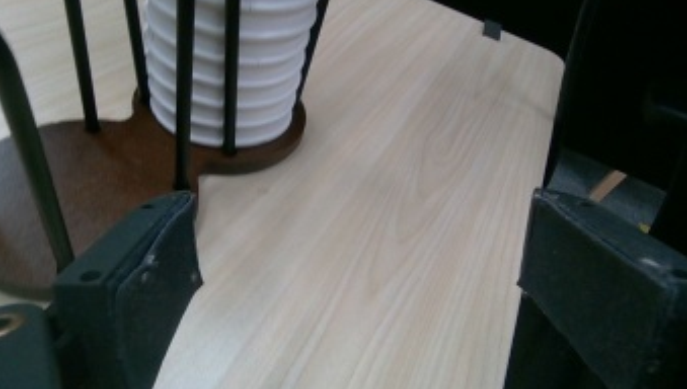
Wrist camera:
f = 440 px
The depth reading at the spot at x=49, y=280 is seventeen centimetres.
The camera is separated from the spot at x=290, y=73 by twenty-four centimetres.
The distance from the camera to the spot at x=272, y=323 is twenty centimetres.
